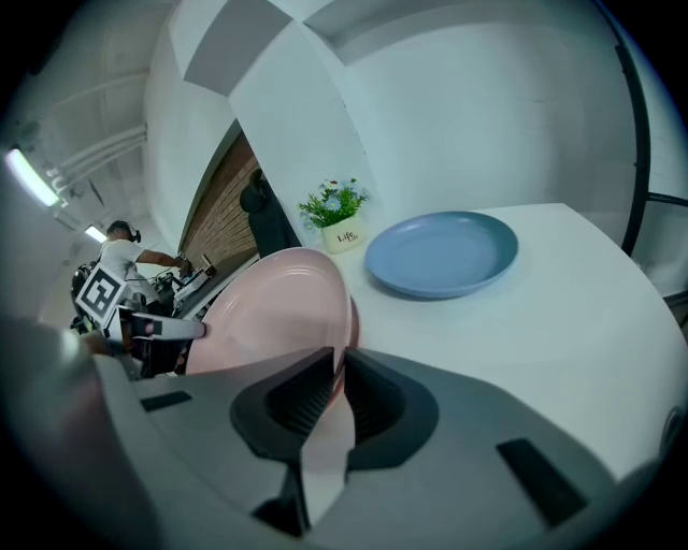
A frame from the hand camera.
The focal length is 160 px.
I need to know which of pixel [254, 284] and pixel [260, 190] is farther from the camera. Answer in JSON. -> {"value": "pixel [260, 190]"}
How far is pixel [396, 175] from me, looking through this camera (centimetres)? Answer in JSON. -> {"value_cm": 38.7}
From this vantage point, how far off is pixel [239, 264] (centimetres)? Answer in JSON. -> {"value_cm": 110.2}
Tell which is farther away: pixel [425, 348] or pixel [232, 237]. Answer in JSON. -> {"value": "pixel [232, 237]"}
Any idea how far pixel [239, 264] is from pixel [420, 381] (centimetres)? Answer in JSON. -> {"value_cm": 132.1}
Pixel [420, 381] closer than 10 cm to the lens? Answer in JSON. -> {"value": true}
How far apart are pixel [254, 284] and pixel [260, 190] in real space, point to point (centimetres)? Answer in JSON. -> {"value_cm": 62.5}
